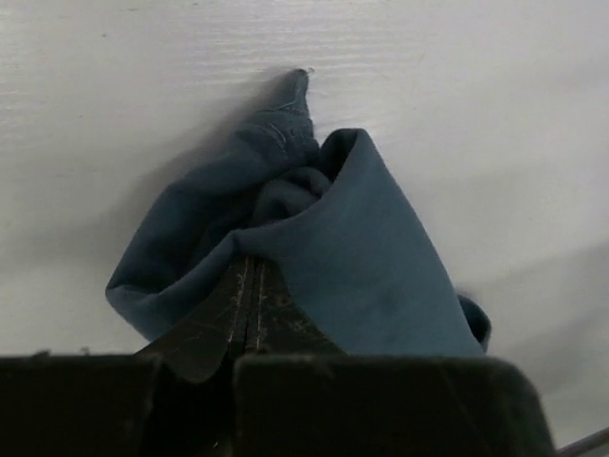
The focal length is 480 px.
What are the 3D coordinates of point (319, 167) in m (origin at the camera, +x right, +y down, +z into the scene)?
(0.005, -0.021, 0.166)

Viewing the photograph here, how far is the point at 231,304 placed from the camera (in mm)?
102

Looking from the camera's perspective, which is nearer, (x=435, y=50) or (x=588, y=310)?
(x=435, y=50)

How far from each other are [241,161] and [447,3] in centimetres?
10.1

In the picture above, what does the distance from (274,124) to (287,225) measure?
0.123 feet

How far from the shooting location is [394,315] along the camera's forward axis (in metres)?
0.180

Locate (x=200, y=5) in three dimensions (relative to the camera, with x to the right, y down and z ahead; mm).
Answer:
(-32, -69, 146)

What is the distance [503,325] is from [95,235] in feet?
0.740

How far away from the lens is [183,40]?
0.148m

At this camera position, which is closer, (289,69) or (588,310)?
(289,69)

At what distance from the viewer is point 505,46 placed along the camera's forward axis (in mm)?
201

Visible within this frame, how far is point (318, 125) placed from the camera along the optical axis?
180mm

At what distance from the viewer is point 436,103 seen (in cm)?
19.9

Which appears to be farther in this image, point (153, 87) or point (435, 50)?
point (435, 50)

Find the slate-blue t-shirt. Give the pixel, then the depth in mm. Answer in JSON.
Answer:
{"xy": [371, 269], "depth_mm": 167}

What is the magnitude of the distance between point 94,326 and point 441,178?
156mm

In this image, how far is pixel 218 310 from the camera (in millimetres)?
99

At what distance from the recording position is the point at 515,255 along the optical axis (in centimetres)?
26.0
